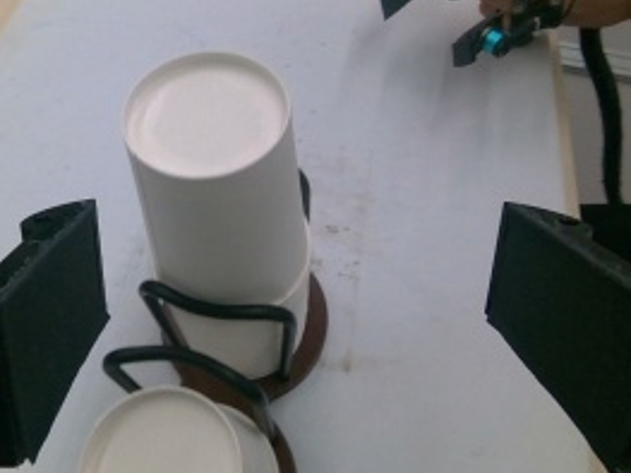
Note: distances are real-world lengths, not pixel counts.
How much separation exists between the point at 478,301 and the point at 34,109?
1.260ft

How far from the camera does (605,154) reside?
2.115 ft

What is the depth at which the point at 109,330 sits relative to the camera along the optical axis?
33.0cm

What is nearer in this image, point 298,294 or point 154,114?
point 154,114

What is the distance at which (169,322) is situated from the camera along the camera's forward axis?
0.235 meters

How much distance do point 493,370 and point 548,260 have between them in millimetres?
266

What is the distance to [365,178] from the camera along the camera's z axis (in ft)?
1.320

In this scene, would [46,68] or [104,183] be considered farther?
[46,68]

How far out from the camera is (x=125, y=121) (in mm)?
166

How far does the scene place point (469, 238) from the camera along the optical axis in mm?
382

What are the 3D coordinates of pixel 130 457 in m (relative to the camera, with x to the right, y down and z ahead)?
(-0.059, 0.070, 0.161)

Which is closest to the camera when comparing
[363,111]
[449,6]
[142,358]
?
[142,358]

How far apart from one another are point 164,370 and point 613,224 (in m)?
0.407

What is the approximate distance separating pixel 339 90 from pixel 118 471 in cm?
35.9

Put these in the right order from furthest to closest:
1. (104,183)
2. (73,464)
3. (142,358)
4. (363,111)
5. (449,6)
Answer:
(449,6), (363,111), (104,183), (73,464), (142,358)

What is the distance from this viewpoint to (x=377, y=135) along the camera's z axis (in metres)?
0.424

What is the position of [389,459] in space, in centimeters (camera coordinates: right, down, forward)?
(4.1, 12.8, 30.7)

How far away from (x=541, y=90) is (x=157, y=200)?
38.9cm

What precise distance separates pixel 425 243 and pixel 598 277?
0.977ft

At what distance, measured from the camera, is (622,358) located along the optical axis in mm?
79

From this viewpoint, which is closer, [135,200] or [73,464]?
[73,464]

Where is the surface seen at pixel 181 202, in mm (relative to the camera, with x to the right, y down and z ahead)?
(-44, -11, 168)

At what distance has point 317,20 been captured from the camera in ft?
1.595
